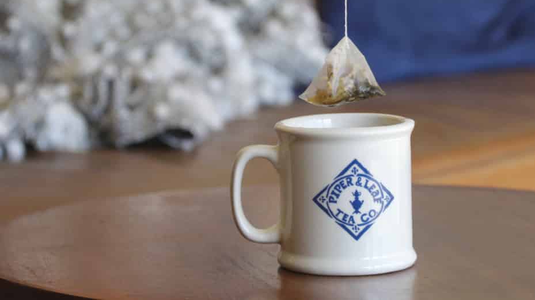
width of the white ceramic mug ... 100 mm
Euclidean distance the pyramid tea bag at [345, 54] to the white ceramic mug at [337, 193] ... 104 mm
